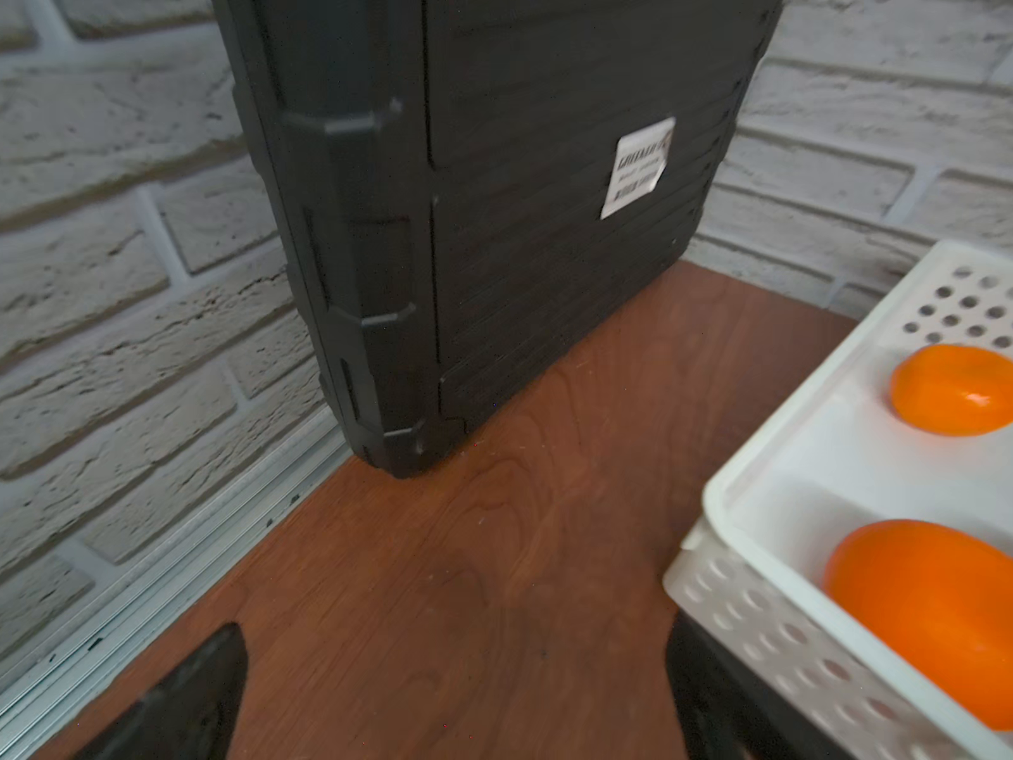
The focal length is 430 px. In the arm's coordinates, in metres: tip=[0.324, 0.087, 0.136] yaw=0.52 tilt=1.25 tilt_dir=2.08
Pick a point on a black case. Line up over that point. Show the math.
Black case: at (433, 122)
Spot straight below the gripper: (452, 739)
Gap right in the image ~ -0.011 m
Gap up in the image ~ 0.128 m
Image right, in the arm's axes = (cos(yaw), sin(yaw)) = (cos(0.52), sin(0.52)) = (0.868, 0.497)
Image up, in the arm's axes = (-sin(yaw), cos(yaw)) = (-0.497, 0.868)
Move = gap right * image right + gap up * image up = -0.011 * (0.868, 0.497) + 0.128 * (-0.497, 0.868) = (-0.073, 0.106) m
Target = tip + move = (0.324, 0.087) + (-0.073, 0.106) = (0.251, 0.193) m
Distance to move = sqrt((-0.073)**2 + 0.106**2) = 0.129 m
Lined up before the move (within 0.02 m)? 0.129 >= 0.02, so no
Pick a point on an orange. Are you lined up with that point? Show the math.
Orange: at (960, 391)
Spot straight below the gripper: (452, 739)
Gap right in the image ~ 0.318 m
Gap up in the image ~ 0.159 m
Image right, in the arm's axes = (cos(yaw), sin(yaw)) = (cos(0.52), sin(0.52)) = (0.868, 0.497)
Image up, in the arm's axes = (-sin(yaw), cos(yaw)) = (-0.497, 0.868)
Move = gap right * image right + gap up * image up = 0.318 * (0.868, 0.497) + 0.159 * (-0.497, 0.868) = (0.197, 0.296) m
Target = tip + move = (0.324, 0.087) + (0.197, 0.296) = (0.521, 0.383) m
Distance to move = sqrt(0.197**2 + 0.296**2) = 0.356 m
Lined up (within 0.02 m)? 0.356 >= 0.02, so no
